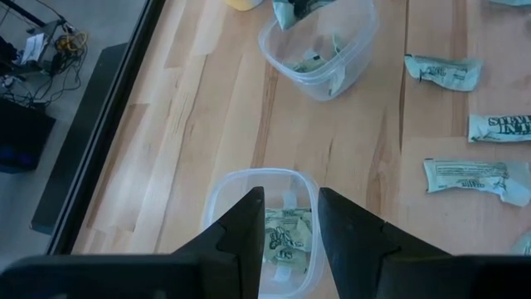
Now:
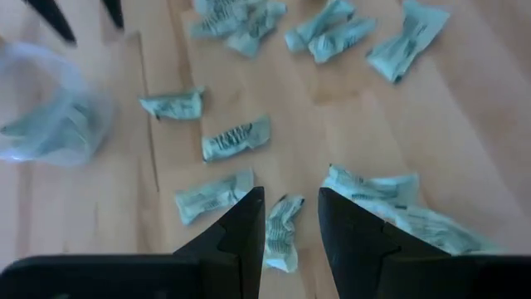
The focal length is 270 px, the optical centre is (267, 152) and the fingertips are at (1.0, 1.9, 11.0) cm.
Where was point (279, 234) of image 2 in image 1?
out of view
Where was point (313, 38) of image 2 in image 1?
out of view
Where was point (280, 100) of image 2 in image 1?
out of view
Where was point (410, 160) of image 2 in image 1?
out of view
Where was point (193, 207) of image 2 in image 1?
[448, 179]
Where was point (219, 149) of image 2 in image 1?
[498, 132]
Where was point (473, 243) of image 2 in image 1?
out of view
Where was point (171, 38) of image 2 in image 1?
[448, 1]
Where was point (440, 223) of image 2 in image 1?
out of view
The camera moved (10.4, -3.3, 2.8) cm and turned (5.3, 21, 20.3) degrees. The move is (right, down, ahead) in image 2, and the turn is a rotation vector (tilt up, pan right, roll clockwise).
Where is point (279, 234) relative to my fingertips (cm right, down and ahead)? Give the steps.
Match in image 1: out of view, so can't triangulate
Depth ≈ 17.0 cm
Right of the camera = (x - centre x) × depth / focal length = (279 - 267) × 17.0 / 270 = 0.8 cm
Down from the camera = (y - centre y) × depth / focal length = (234 - 152) × 17.0 / 270 = 5.2 cm
Offset = (right, down, depth) - fingertips = (0.8, 5.2, 17.0) - (1.0, 1.9, 11.0) = (-0.2, 3.3, 6.0) cm
Between the fingers? no
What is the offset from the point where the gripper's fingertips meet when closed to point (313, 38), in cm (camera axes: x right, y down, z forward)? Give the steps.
Match in image 1: out of view, so can't triangulate
Depth ≈ 20.8 cm
Right of the camera = (x - centre x) × depth / focal length = (313 - 267) × 20.8 / 270 = 3.5 cm
Down from the camera = (y - centre y) × depth / focal length = (38 - 152) × 20.8 / 270 = -8.8 cm
Offset = (right, down, depth) - fingertips = (3.5, -8.8, 20.8) - (1.0, 1.9, 11.0) = (2.5, -10.7, 9.8) cm
Between the fingers? no
